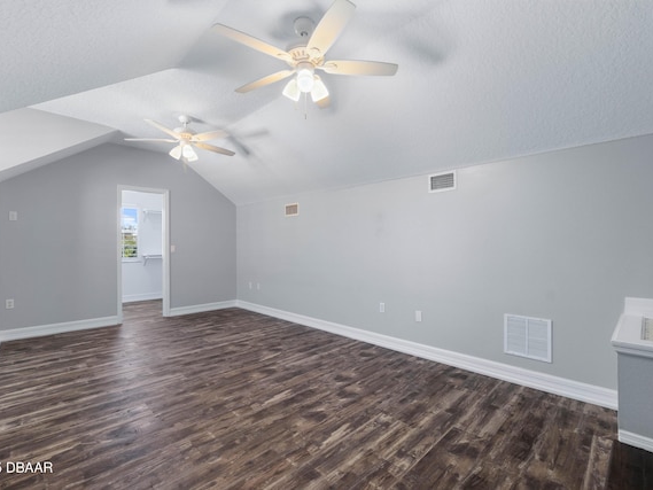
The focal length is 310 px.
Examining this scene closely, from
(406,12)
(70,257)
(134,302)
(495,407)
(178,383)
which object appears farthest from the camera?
(134,302)

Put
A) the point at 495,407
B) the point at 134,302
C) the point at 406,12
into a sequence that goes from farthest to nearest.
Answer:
the point at 134,302
the point at 495,407
the point at 406,12

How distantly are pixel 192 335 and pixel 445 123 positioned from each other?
4196 mm

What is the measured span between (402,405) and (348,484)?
953mm

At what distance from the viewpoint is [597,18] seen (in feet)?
5.91

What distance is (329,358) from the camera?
3.50m

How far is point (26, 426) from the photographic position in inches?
86.1

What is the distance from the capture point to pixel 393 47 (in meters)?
2.35

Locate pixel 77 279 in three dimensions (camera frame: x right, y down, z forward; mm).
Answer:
(-3812, 527, 4704)

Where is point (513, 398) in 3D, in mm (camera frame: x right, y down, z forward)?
(1564, 1285, 2559)

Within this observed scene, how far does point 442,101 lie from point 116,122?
3.80 m

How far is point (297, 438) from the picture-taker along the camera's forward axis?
2.05 metres

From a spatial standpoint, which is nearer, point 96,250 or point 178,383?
point 178,383

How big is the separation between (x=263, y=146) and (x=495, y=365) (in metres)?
3.80

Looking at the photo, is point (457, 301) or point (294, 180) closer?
point (457, 301)

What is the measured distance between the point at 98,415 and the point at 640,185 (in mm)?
4467

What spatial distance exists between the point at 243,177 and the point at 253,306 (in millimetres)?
2522

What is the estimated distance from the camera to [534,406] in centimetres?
243

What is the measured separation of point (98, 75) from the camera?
204 centimetres

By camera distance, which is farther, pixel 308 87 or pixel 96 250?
pixel 96 250

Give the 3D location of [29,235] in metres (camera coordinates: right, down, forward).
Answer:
(-4.17, -0.13, 4.31)

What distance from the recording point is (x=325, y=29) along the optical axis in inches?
68.4

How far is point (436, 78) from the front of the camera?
2498 millimetres
